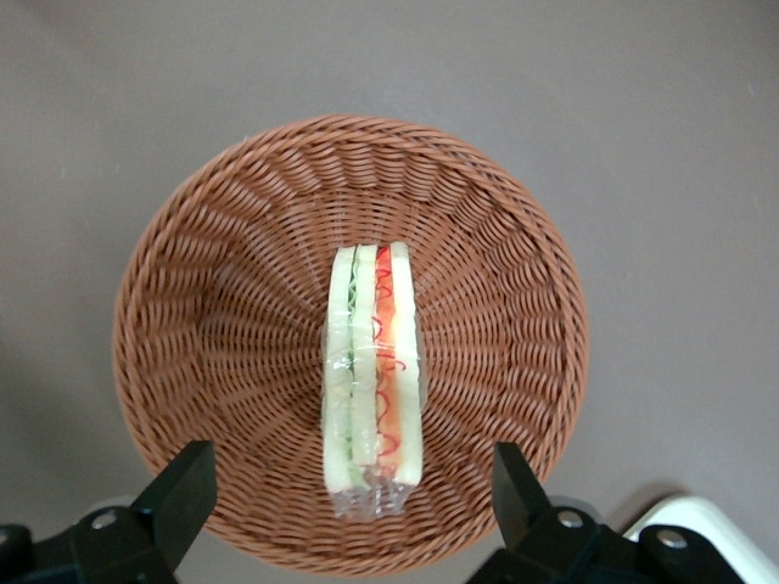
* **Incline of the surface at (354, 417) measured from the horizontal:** 39°
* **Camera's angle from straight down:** 8°
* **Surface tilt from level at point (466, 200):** 66°
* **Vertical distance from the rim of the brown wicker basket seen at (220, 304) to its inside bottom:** 5 centimeters
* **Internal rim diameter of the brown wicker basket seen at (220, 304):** 27 centimeters
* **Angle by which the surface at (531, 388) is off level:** 65°
